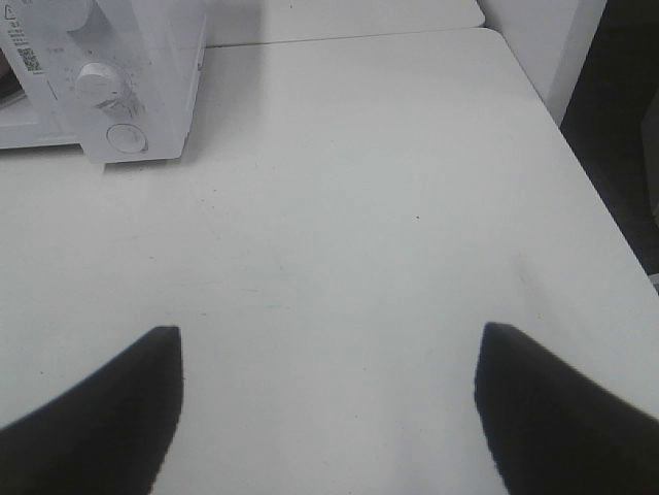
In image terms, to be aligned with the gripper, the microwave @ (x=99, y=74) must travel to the right.
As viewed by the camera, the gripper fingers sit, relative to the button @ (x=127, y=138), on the right.
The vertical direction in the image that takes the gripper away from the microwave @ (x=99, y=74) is down.
